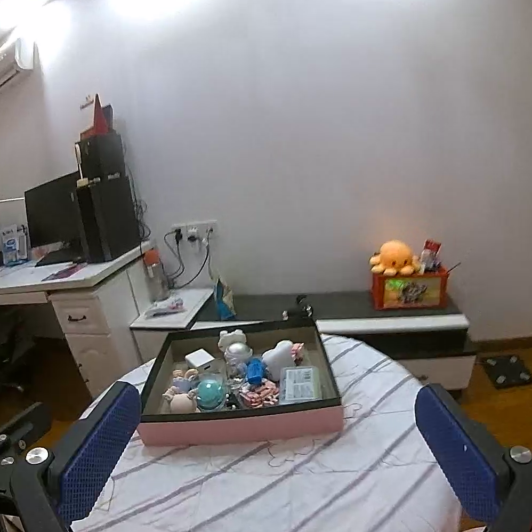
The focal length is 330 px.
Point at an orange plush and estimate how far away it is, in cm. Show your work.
Position in the image: (395, 258)
Edge pixels: (394, 240), (394, 275)
Size in pixels = 275 - 240 = 35 px
True size ~ 14.3 cm
Depth = focal length * true size / size in pixels = 330 * 14.3 / 35 = 134.8 cm
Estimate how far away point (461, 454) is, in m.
0.074
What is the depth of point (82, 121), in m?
1.187
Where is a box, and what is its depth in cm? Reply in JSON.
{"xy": [425, 289], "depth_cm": 128.9}
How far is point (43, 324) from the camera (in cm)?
207.1
